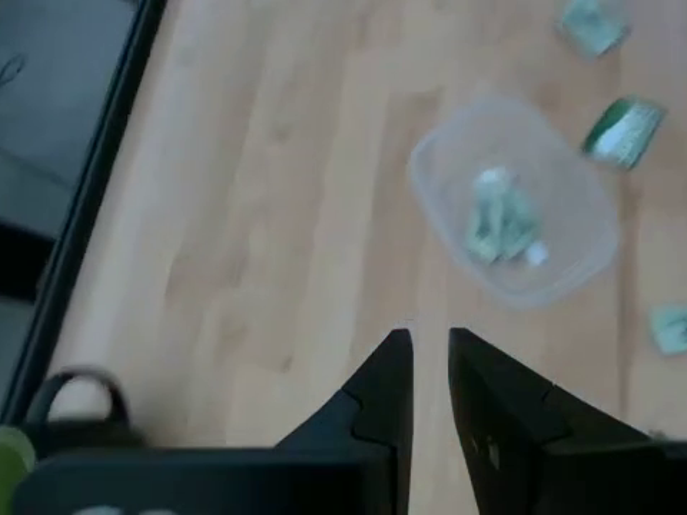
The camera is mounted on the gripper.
Determine the axial distance between the fingertips and the light green Stevia packet seen at 619,138. Reply in plain English.

The gripper's remaining advance to be level with the light green Stevia packet seen at 619,138 is 25.4 cm.

Seen from my wrist camera, is the light green Stevia packet seen at 619,138 above or below my line, and how far? Reply in plain English.

Aligning the fingers with the light green Stevia packet seen at 619,138, as seen in the wrist camera, takes a vertical move of 2.6 cm up.

right shift needed to reach the light green Stevia packet seen at 619,138?

yes

